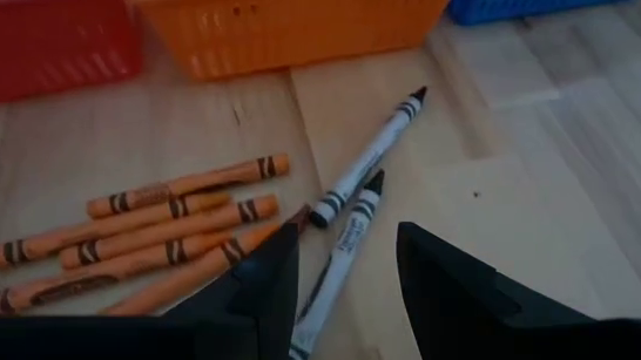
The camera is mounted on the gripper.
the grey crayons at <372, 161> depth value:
168 millimetres
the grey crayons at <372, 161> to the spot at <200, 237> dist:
79 millimetres
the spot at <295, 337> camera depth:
132 millimetres
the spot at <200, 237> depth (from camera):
145 millimetres
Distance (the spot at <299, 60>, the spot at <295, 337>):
129 millimetres
